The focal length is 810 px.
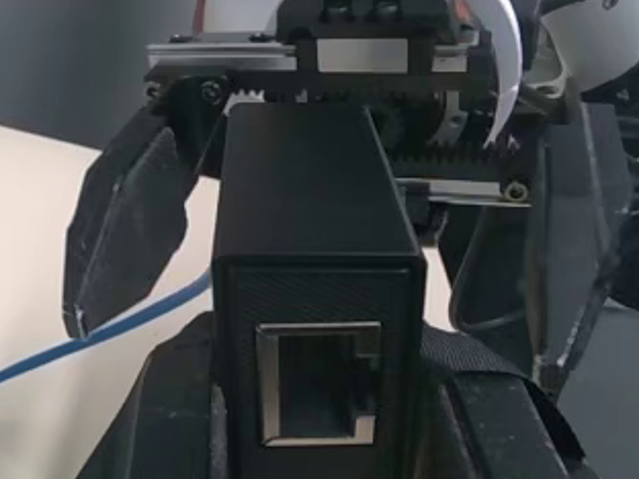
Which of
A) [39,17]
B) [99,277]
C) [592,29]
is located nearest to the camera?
[99,277]

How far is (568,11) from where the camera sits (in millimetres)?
252

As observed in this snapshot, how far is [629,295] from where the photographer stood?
1.157 feet

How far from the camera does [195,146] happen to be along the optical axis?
16.6 cm

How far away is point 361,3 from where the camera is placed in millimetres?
159

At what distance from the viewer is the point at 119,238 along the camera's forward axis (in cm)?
13.5

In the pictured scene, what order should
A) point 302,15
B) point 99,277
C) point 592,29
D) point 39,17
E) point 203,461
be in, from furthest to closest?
point 39,17 > point 592,29 > point 302,15 > point 99,277 > point 203,461

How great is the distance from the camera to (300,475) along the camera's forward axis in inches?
3.32

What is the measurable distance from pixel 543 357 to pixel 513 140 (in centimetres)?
6.8

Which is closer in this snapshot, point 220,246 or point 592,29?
point 220,246

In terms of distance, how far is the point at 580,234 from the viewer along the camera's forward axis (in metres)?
0.136

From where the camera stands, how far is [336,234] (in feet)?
0.267

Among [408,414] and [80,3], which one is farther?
[80,3]

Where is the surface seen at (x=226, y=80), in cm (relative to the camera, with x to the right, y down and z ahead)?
(-1.9, -3.2, 16.5)

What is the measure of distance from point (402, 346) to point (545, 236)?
0.063 m

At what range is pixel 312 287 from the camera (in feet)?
0.254

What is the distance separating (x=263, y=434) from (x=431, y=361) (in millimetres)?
19

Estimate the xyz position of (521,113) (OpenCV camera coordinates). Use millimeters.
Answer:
(41, -26, 172)

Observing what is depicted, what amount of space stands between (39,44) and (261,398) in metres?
0.860

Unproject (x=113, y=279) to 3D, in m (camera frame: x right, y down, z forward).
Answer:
(-0.034, 0.007, 0.133)

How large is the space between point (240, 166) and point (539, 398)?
0.148 ft

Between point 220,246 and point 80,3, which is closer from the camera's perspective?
point 220,246

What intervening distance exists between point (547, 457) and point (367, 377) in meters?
0.021
